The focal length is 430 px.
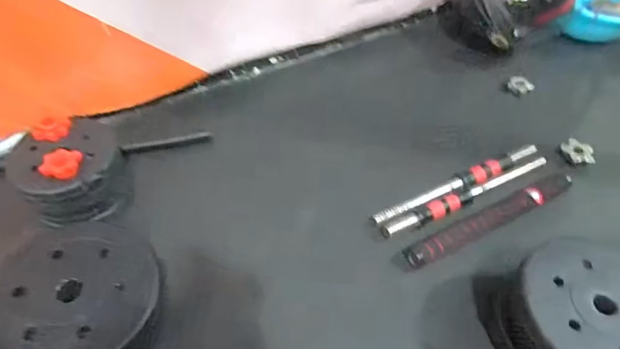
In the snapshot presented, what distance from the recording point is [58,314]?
0.54 meters

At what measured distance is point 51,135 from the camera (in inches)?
27.55

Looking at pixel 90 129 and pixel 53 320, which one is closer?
pixel 53 320

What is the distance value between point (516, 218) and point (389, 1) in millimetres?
674

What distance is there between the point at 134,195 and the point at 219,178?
0.505ft

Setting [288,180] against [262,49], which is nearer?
[288,180]

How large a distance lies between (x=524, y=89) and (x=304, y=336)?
2.614 feet

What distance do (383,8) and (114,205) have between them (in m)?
0.85

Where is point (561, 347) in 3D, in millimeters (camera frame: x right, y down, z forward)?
(316, 216, 543)

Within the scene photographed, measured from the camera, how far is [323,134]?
0.92m

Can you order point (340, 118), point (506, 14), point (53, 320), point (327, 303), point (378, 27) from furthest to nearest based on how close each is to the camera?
point (378, 27) > point (506, 14) > point (340, 118) > point (327, 303) > point (53, 320)

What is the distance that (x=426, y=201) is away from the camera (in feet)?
2.66

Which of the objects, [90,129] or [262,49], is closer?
[90,129]

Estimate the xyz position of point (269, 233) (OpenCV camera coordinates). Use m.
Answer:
(-0.079, 0.114, 0.840)

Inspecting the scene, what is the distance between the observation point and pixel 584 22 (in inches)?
47.81

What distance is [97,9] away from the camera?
0.79 meters

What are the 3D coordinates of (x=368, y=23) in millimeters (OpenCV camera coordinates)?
(162, -415, 1190)

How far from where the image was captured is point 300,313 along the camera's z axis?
81.8 centimetres

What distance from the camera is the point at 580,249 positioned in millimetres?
661

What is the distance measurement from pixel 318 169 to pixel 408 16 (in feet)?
2.08

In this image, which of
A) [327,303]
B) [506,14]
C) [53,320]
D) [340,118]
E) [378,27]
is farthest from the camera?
[378,27]

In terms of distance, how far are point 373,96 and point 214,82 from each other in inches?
14.92

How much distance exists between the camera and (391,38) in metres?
1.19
